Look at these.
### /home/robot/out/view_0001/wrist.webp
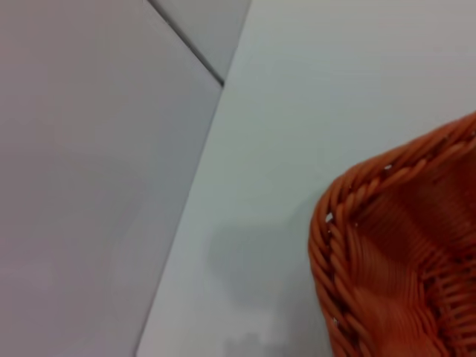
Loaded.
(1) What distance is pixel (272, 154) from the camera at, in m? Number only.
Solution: 0.338
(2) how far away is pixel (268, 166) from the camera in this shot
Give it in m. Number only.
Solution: 0.337
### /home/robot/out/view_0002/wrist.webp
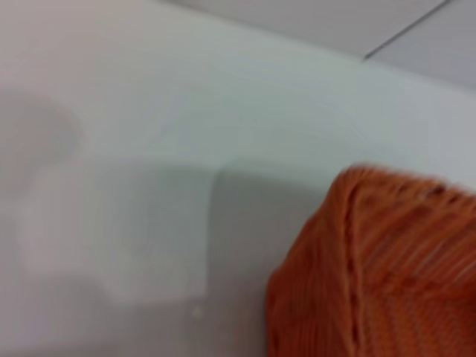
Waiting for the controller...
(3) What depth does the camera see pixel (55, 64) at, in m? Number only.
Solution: 0.270
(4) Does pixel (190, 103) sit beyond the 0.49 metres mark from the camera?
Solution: no
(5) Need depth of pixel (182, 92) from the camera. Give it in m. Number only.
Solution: 0.309
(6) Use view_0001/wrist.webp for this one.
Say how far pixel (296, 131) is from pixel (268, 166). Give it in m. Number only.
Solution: 0.033
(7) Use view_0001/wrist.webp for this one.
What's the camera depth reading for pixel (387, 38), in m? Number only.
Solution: 0.327
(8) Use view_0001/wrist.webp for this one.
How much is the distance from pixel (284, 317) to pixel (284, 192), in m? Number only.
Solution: 0.086
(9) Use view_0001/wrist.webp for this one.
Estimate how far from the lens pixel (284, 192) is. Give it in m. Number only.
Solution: 0.326
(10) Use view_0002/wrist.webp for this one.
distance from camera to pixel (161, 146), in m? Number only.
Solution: 0.288
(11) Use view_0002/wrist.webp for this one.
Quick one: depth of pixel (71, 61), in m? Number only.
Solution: 0.274
